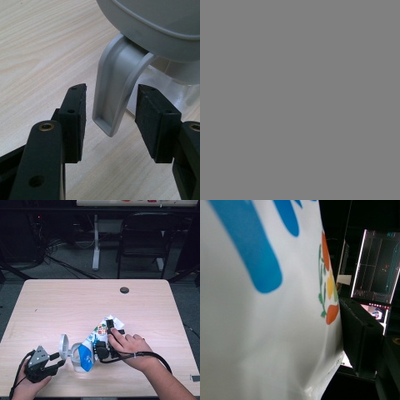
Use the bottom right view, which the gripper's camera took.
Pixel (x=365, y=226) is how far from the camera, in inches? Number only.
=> 62.6
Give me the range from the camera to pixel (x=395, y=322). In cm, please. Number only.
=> 214.2
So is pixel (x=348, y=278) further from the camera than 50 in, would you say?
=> yes
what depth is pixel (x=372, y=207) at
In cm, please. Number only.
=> 156.0
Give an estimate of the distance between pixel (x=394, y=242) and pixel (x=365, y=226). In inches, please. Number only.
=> 12.3
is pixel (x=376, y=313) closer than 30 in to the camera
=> no
